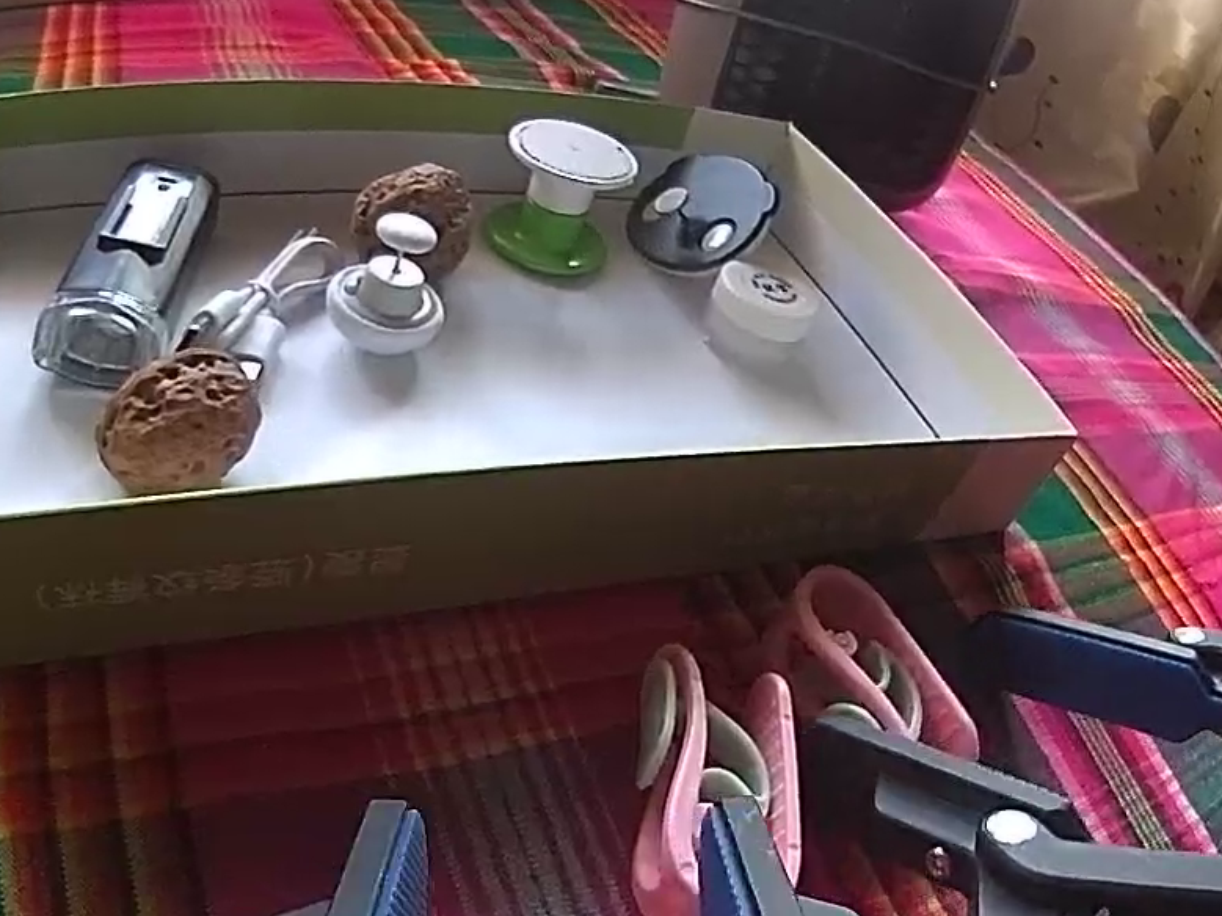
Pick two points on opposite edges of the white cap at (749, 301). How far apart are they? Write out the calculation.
Real span: about 2.6 cm
Edges: (712, 288), (811, 323)
Span in pixels = sqrt((811 - 712)^2 + (323 - 288)^2) = 105 px
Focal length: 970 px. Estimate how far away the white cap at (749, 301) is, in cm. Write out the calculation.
Distance = focal length * real span / span in pixels = 970 * 2.6 / 105 = 24.0 cm
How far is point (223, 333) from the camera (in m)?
0.18
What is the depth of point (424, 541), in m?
0.15
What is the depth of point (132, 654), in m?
0.15
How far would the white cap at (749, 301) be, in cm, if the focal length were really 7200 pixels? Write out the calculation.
Distance = focal length * real span / span in pixels = 7200 * 2.6 / 105 = 178.3 cm
